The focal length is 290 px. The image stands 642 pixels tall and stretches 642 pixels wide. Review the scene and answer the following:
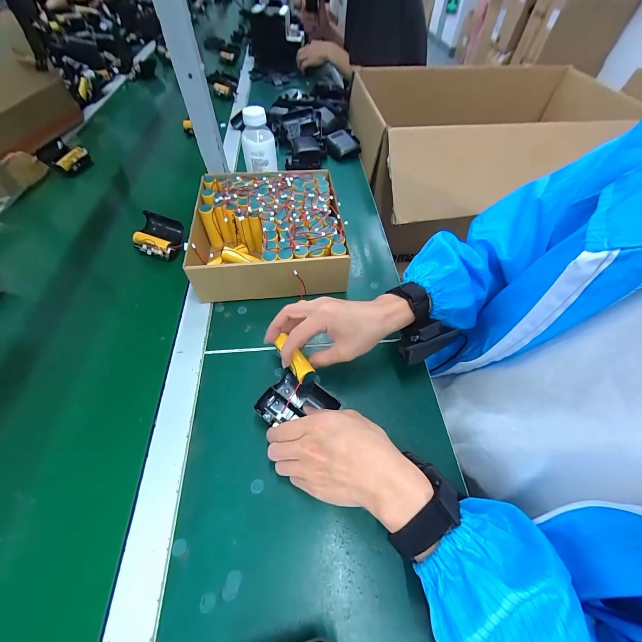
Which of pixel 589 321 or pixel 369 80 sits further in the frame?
pixel 369 80

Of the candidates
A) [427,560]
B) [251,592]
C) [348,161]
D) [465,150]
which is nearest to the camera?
[427,560]

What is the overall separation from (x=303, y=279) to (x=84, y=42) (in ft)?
4.53

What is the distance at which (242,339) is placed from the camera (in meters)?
0.41

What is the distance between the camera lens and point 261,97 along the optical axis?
1.08 m

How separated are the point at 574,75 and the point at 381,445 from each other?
1207mm

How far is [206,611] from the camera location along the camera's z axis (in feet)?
0.82

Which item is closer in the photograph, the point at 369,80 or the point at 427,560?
the point at 427,560

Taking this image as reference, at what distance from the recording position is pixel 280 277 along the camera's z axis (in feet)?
1.35

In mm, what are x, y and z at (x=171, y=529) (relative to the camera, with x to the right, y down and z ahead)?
(-145, 203, 280)

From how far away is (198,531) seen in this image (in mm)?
281

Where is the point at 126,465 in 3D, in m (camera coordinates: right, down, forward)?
(-0.442, 0.328, 0.653)

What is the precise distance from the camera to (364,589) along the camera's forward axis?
0.26 meters

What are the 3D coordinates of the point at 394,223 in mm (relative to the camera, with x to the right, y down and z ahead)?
(151, -200, 590)

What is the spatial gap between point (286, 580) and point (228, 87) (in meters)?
1.25

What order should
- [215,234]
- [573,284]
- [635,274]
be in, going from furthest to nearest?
[215,234]
[573,284]
[635,274]

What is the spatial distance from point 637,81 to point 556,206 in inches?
100.07

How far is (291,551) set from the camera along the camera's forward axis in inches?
10.74

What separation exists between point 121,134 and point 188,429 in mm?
1698

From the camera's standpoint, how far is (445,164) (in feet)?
1.92

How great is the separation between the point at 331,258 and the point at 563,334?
264 millimetres

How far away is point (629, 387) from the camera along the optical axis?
0.18m

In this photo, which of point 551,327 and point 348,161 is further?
point 348,161
